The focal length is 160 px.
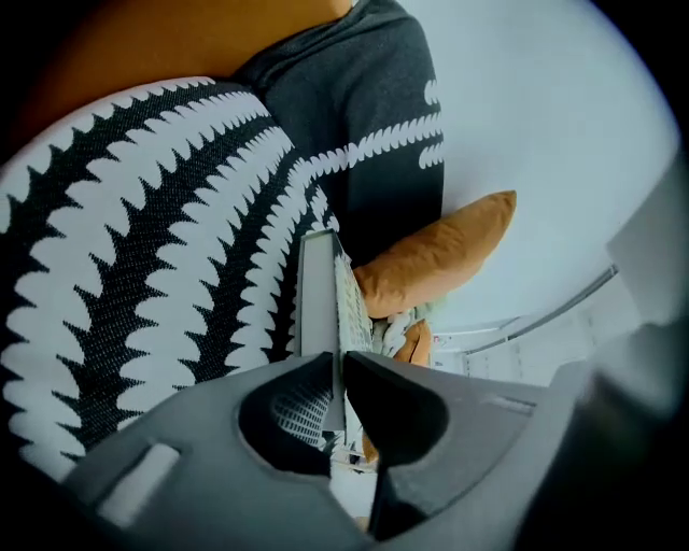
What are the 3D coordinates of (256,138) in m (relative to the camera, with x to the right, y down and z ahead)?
(-0.100, -0.156, 0.140)

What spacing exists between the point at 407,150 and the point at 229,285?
1.195 feet

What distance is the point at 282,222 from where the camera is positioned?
16.5 centimetres

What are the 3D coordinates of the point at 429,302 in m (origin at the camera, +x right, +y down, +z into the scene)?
(0.359, 0.123, 0.642)

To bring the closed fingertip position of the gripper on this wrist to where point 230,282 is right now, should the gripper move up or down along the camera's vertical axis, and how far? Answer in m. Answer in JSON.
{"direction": "up", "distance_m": 0.047}

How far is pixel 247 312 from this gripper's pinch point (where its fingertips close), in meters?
0.085

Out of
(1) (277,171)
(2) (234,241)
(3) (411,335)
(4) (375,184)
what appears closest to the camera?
(2) (234,241)

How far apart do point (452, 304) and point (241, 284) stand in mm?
1331

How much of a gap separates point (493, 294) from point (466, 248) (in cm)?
100.0

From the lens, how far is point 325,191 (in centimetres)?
32.3

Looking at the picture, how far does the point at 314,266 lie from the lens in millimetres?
138

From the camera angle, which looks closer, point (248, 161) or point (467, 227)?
point (248, 161)

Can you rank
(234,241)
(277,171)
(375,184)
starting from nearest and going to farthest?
(234,241) → (277,171) → (375,184)

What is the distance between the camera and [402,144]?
0.832ft

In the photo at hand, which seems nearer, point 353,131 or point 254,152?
point 254,152

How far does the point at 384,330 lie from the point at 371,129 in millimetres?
546

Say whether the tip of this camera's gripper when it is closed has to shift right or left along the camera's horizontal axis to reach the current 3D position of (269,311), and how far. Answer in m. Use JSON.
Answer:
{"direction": "left", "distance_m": 0.072}

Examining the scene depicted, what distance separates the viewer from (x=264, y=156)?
0.151 m

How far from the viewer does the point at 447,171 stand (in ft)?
1.158

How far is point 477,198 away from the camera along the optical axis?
39.8 centimetres

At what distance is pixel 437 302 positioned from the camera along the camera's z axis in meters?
0.662

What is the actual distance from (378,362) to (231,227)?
0.463 feet

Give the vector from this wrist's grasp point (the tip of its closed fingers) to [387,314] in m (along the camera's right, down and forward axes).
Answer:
(0.104, 0.054, 0.306)

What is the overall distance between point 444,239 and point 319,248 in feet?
1.046

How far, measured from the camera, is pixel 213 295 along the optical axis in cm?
9.0

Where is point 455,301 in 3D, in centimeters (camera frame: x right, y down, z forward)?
(81.1, 20.3, 104.3)

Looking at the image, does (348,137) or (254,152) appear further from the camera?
(348,137)
